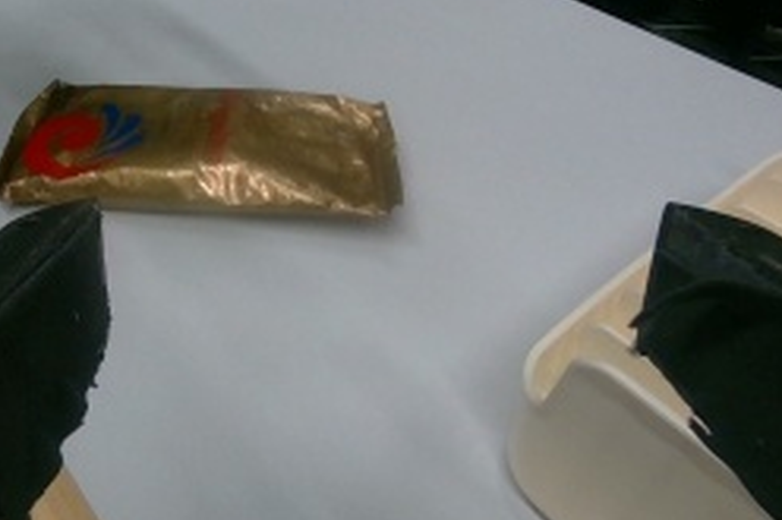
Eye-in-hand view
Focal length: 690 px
### I need the length of the foil. [mm]
about 197 mm

### Report the depth value at the foil. [mm]
about 335 mm

